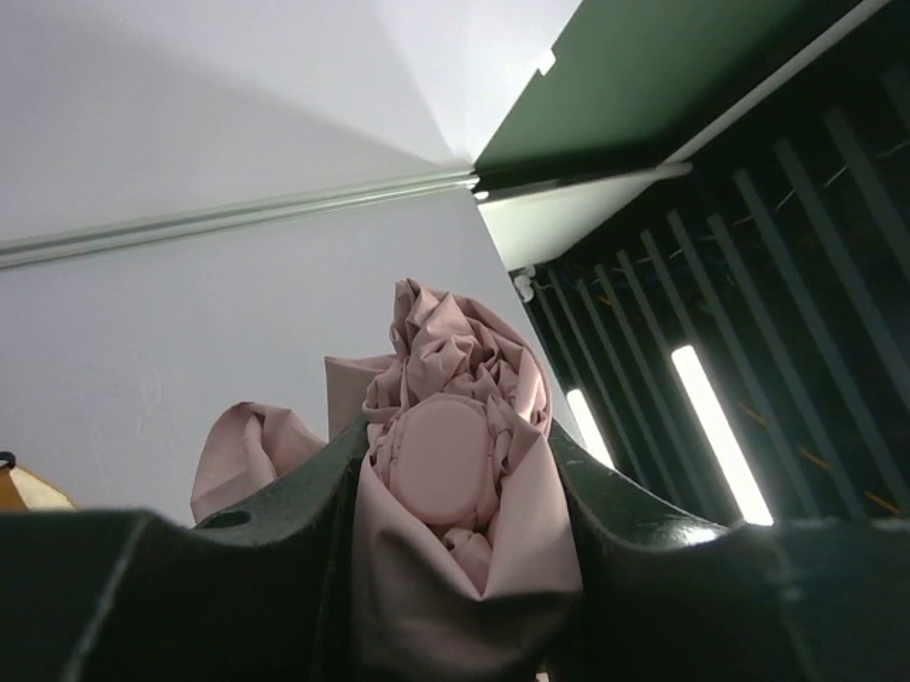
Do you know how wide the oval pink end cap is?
1.7 centimetres
